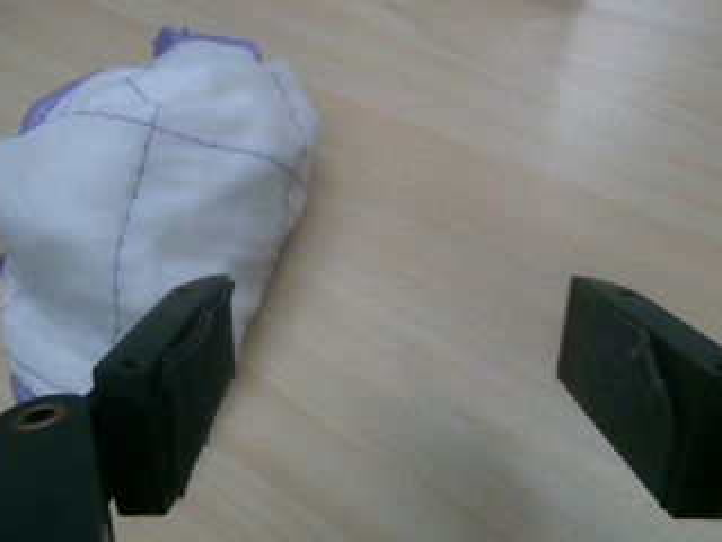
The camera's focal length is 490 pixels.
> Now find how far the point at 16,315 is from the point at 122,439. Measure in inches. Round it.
4 inches
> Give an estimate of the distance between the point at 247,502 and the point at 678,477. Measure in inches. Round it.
4 inches
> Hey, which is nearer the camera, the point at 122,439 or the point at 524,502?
the point at 122,439
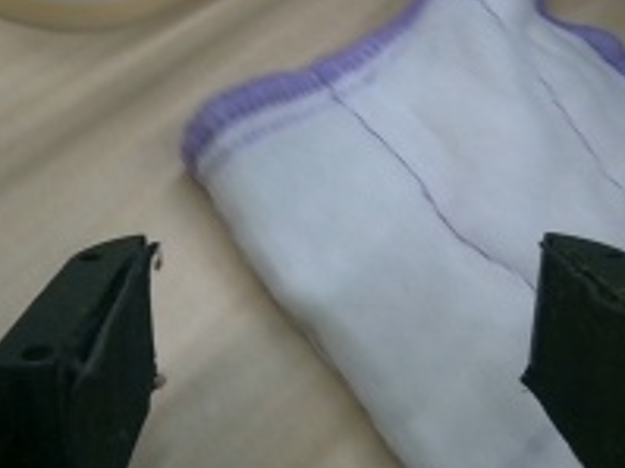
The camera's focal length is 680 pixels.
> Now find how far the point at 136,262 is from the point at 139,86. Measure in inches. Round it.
3 inches
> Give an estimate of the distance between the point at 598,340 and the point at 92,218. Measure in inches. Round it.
4 inches
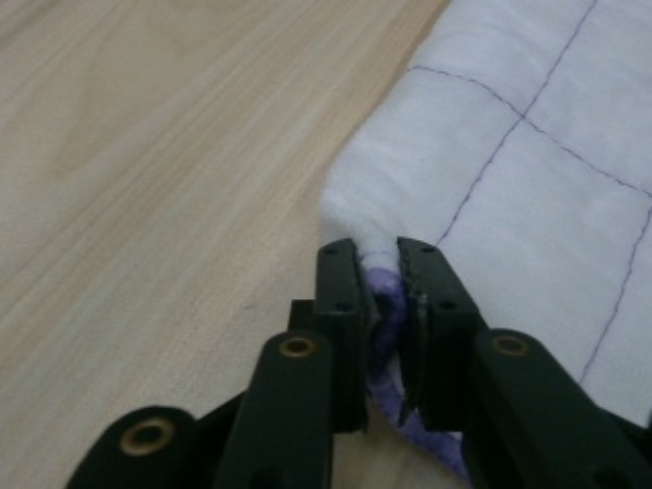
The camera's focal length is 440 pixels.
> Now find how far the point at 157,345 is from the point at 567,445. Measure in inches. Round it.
4 inches
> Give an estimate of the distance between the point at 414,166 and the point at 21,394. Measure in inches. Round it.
4 inches
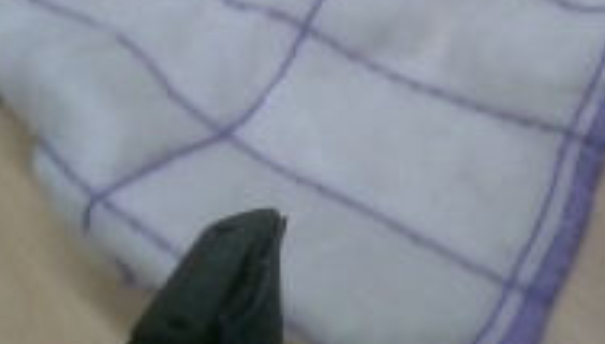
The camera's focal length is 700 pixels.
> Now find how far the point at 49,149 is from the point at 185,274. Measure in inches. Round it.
5 inches
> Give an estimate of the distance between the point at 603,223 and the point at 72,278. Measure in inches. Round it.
5 inches
